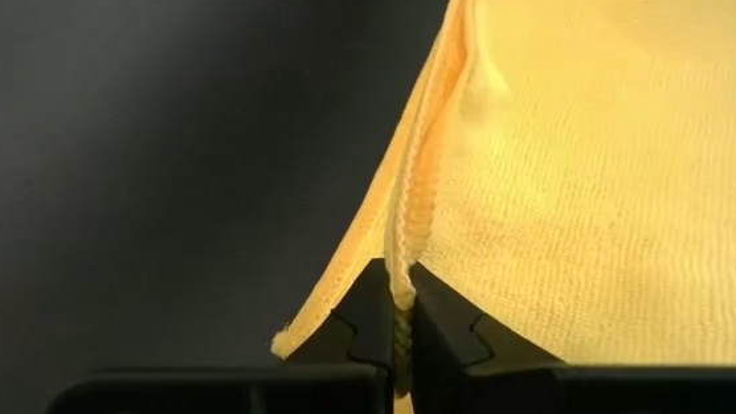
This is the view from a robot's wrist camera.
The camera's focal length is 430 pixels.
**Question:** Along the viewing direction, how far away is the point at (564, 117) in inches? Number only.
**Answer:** 6.2

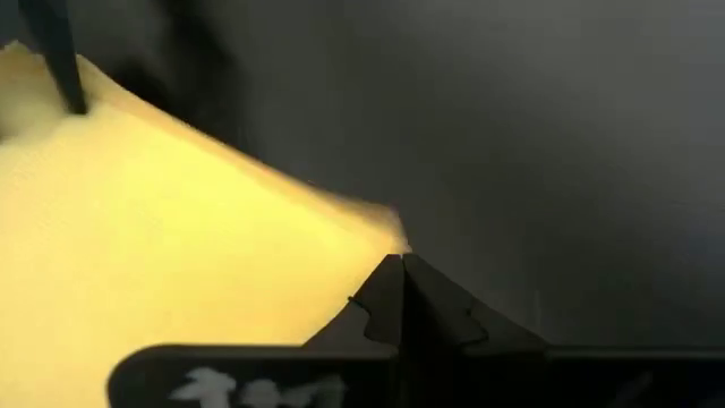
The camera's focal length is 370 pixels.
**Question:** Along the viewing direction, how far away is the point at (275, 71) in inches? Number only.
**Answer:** 6.9

